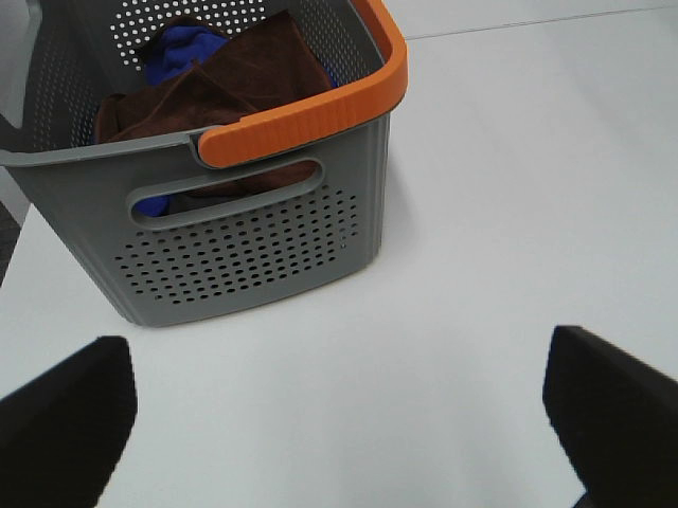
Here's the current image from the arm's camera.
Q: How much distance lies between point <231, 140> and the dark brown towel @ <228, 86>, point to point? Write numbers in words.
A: Twenty-nine centimetres.
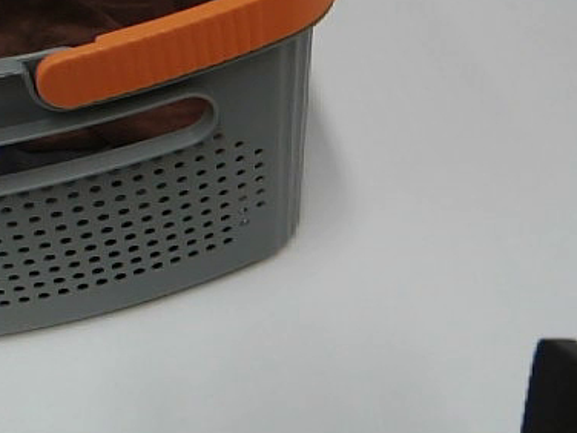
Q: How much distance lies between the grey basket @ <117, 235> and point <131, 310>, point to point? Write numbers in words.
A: Eight centimetres.
